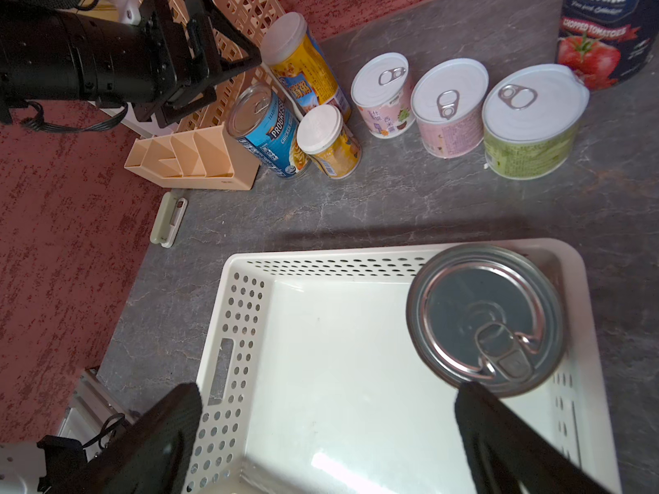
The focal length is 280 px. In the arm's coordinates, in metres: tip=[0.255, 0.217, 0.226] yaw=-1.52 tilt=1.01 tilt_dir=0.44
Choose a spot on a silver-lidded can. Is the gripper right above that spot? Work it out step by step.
Silver-lidded can: at (483, 309)
Going straight down, the gripper lands at: (442, 387)
Error right in the image ~ 0.050 m
Error up in the image ~ 0.044 m
Image right, in the arm's axes = (cos(yaw), sin(yaw)) = (cos(-1.52), sin(-1.52)) = (0.051, -0.999)
Image up, in the arm's axes = (-sin(yaw), cos(yaw)) = (0.999, 0.051)
Move = error right * image right + error up * image up = 0.050 * (0.051, -0.999) + 0.044 * (0.999, 0.051) = (0.047, -0.048) m
New position = tip + move = (0.255, 0.217) + (0.047, -0.048) = (0.302, 0.169) m
Distance to move = sqrt(0.047**2 + (-0.048)**2) = 0.067 m
Lined up (within 0.02 m)? 0.067 >= 0.02, so no
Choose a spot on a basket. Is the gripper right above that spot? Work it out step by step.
Basket: at (329, 410)
Going straight down, the gripper lands at: (442, 387)
Error right in the image ~ -0.122 m
Error up in the image ~ -0.023 m
Image right, in the arm's axes = (cos(yaw), sin(yaw)) = (cos(-1.52), sin(-1.52)) = (0.051, -0.999)
Image up, in the arm's axes = (-sin(yaw), cos(yaw)) = (0.999, 0.051)
Move = error right * image right + error up * image up = -0.122 * (0.051, -0.999) + (-0.023) * (0.999, 0.051) = (-0.029, 0.121) m
New position = tip + move = (0.255, 0.217) + (-0.029, 0.121) = (0.226, 0.338) m
Distance to move = sqrt((-0.029)**2 + 0.121**2) = 0.124 m
Lined up (within 0.02 m)? 0.124 >= 0.02, so no
